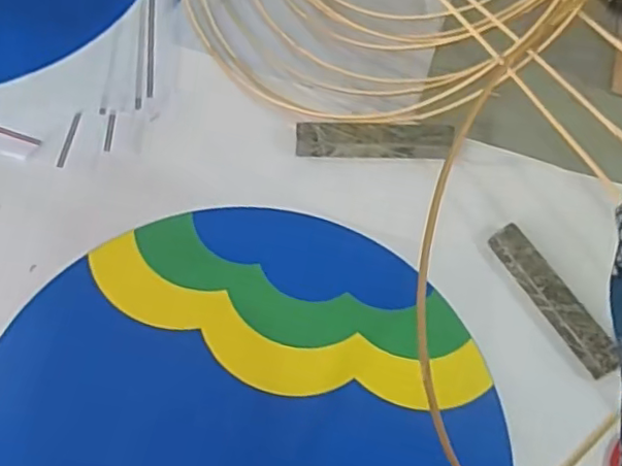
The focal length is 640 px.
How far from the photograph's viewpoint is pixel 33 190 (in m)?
0.670

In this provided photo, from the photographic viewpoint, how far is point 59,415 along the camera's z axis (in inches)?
23.48

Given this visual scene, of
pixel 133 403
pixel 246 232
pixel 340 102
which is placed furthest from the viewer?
pixel 340 102

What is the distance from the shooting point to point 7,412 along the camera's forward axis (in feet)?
1.944

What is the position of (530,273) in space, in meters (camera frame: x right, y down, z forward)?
(0.229, 0.042, 0.650)

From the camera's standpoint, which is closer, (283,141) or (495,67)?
(495,67)

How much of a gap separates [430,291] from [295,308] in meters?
0.142

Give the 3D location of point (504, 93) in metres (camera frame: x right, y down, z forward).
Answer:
(0.237, -0.171, 0.762)

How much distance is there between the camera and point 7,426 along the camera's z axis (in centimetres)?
58.8

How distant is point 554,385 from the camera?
2.053 feet

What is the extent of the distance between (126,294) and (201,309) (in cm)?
7.5

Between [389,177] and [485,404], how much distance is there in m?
0.264

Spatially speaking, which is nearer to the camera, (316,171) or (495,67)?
(495,67)

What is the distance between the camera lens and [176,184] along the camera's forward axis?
692 mm

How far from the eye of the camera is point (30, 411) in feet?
1.948

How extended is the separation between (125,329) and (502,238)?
39.5cm

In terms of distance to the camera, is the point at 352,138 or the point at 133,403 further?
the point at 352,138

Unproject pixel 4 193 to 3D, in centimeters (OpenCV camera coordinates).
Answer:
(-30.9, -4.0, 66.2)

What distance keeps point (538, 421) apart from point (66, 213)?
52.1 cm

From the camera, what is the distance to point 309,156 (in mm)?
718

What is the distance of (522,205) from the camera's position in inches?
27.23

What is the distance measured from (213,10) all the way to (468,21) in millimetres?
315

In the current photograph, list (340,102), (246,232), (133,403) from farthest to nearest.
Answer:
(340,102), (246,232), (133,403)
